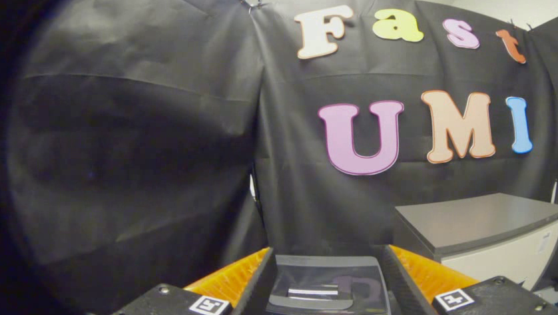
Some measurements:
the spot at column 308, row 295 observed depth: 0.399 m
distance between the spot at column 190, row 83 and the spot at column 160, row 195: 0.301 m
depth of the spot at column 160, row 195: 0.404 m
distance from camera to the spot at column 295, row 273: 0.507 m
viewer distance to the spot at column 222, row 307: 0.068 m
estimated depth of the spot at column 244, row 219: 0.648 m
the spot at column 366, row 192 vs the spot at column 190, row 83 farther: the spot at column 366, row 192
